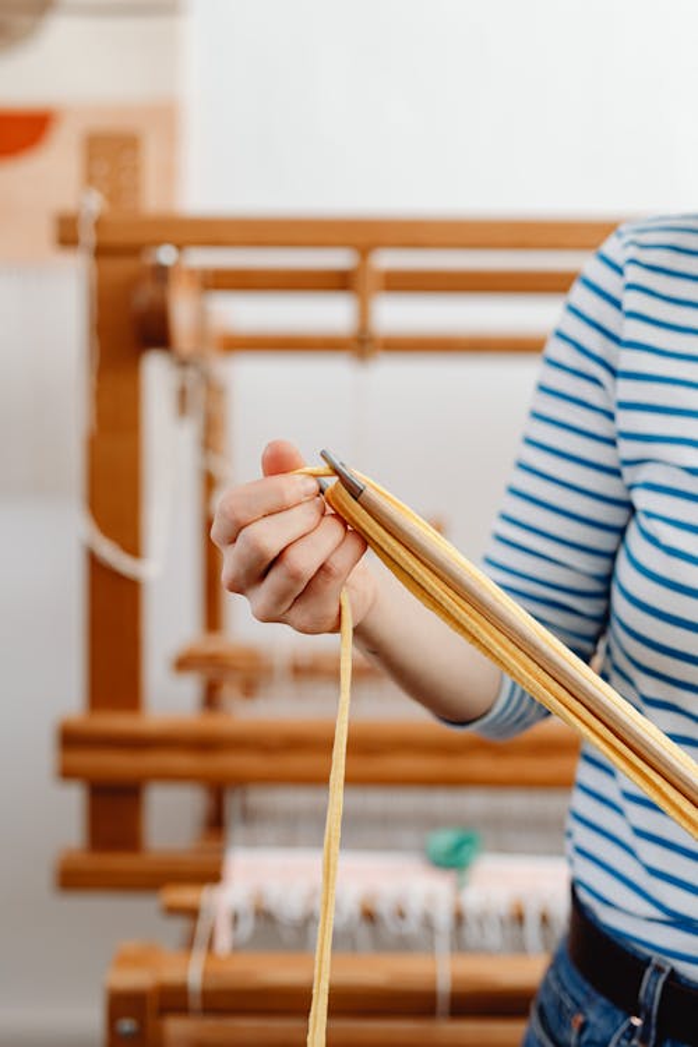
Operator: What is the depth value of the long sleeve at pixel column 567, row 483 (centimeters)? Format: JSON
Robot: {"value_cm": 124.1}
